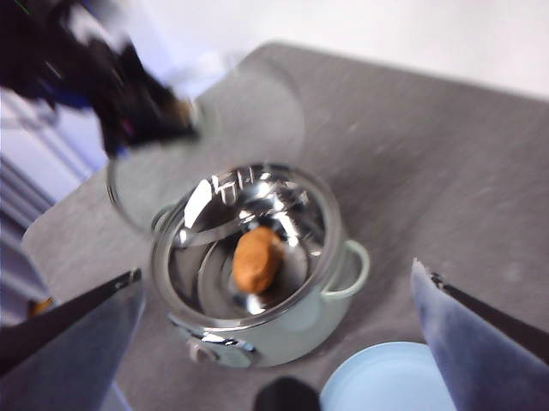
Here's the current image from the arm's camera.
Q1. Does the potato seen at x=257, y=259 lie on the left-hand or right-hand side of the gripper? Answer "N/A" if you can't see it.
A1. Left

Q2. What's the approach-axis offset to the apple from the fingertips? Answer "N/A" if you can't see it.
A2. N/A

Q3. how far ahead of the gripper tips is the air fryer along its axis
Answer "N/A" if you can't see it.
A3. N/A

